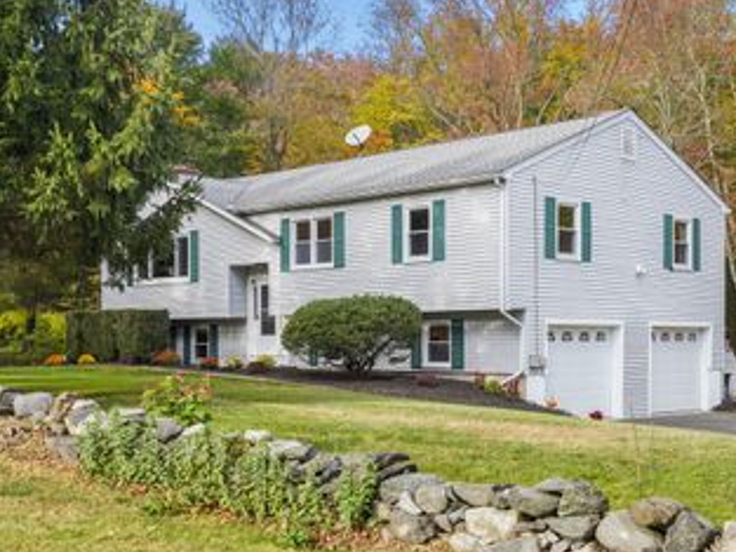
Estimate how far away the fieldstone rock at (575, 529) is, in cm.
640.6
